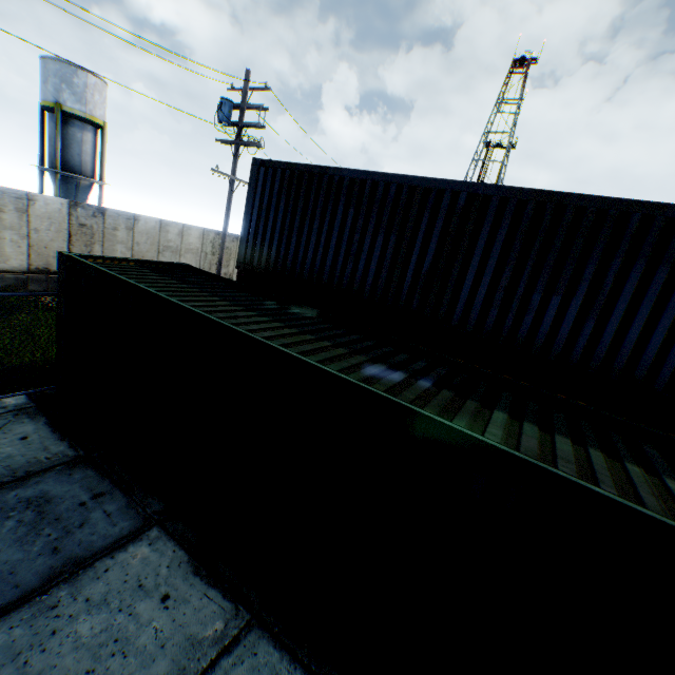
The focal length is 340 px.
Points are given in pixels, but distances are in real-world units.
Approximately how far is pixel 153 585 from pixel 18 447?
3557 millimetres

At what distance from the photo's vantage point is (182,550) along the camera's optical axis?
176 inches

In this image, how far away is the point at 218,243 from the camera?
19359 millimetres

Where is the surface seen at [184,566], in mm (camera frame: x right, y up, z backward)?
(-1936, -2894, -4258)

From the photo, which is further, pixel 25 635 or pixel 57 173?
pixel 57 173

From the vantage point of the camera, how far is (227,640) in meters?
3.62

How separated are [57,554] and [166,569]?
127 cm

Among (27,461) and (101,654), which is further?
(27,461)

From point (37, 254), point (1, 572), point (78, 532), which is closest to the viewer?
point (1, 572)

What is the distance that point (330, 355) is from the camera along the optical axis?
433 centimetres

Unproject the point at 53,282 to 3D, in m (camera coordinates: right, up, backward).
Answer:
(-11.30, 2.20, -13.42)

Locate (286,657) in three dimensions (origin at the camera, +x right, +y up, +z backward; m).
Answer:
(-0.54, -3.41, -3.59)

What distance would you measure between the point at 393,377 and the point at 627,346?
429cm

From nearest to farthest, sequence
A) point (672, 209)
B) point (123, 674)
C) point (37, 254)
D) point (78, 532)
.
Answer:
point (123, 674)
point (78, 532)
point (672, 209)
point (37, 254)

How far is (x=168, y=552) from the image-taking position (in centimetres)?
439

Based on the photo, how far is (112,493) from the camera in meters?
5.06

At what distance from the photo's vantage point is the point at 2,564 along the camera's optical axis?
381 centimetres

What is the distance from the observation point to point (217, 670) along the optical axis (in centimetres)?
336

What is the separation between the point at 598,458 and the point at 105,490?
6.36 m

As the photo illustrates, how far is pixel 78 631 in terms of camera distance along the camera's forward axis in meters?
3.40

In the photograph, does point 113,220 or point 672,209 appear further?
point 113,220

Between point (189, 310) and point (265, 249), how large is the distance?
5.13 meters

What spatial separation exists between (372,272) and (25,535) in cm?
702
